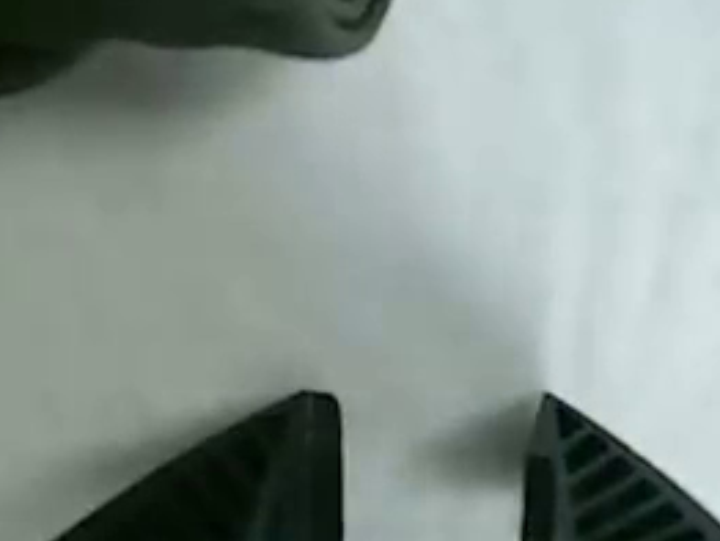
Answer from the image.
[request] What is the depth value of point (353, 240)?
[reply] 12.0 cm.
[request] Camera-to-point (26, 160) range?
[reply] 11.4 cm.
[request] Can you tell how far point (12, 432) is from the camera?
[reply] 12.0 cm.
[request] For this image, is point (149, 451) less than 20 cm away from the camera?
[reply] Yes.
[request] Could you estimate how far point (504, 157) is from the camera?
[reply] 12.0 cm.
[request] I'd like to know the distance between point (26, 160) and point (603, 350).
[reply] 5.9 cm.
